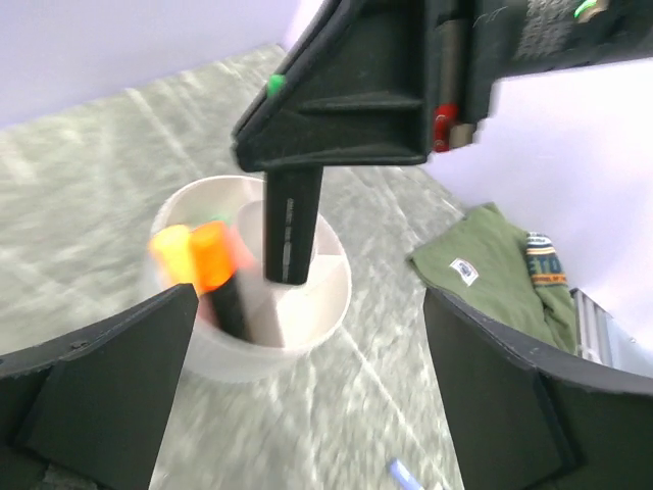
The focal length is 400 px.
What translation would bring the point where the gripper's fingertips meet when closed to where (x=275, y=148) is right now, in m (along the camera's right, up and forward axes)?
(-0.015, 0.060, 0.020)

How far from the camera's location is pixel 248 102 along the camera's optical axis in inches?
21.74

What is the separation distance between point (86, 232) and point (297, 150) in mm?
250

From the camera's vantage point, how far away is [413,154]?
0.164 metres

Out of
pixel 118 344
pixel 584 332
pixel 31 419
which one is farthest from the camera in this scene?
pixel 584 332

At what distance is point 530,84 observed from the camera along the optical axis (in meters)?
0.598

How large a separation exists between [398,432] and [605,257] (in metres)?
0.552

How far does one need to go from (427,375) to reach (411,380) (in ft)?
0.081

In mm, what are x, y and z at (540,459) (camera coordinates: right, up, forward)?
(38, -38, 70)

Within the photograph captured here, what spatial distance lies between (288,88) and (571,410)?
0.461 ft

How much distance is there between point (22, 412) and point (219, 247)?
0.178 meters

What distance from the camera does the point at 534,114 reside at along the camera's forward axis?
0.618 m

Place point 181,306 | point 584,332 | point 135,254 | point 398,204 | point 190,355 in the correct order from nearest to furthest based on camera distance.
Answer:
point 181,306 < point 190,355 < point 135,254 < point 398,204 < point 584,332

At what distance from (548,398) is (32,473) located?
0.300 feet

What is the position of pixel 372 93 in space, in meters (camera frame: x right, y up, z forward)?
(0.019, 0.062, 0.161)

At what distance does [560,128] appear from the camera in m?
0.614

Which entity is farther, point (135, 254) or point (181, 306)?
point (135, 254)

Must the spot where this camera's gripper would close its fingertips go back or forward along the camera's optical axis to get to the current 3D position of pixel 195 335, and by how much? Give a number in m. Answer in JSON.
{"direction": "forward", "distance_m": 0.093}

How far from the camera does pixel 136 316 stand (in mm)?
107

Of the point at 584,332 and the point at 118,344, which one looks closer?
the point at 118,344

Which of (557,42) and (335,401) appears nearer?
(557,42)

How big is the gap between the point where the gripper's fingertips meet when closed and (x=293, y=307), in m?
0.153

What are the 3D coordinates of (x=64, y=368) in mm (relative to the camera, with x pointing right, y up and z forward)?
(-50, -23, 75)

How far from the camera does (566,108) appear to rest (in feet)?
1.957

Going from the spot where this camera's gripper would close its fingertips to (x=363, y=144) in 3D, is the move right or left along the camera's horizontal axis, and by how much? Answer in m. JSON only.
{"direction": "right", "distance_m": 0.022}

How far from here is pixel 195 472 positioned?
275 millimetres

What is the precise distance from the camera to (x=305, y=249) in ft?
0.671
